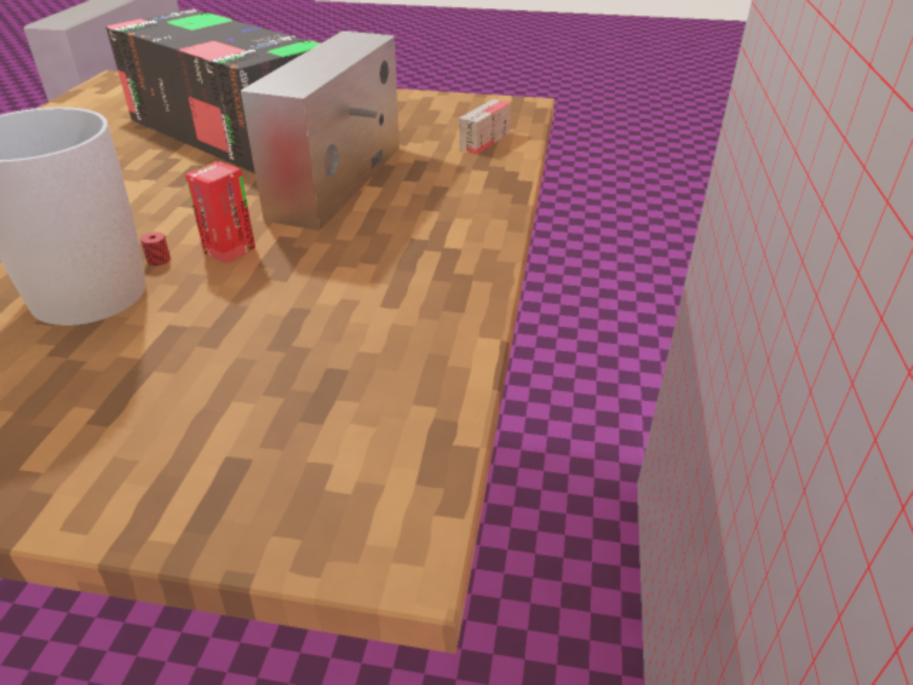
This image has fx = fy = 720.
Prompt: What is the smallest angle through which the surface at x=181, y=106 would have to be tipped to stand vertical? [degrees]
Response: Around 0°.

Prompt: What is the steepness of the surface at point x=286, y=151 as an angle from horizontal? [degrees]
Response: Around 90°.

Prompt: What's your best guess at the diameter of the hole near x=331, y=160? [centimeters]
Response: Around 3.1 centimeters.

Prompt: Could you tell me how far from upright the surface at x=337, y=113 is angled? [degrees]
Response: Around 0°.

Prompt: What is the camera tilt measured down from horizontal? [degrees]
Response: Around 37°.

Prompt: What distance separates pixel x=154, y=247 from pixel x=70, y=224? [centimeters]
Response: Around 11.5 centimeters.

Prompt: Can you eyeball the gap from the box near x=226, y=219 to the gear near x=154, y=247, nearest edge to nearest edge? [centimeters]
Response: Around 2.9 centimeters.

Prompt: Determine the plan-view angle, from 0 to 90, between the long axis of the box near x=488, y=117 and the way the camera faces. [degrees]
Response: Around 33°.

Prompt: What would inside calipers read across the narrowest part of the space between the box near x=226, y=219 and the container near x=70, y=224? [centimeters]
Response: Around 5.2 centimeters.

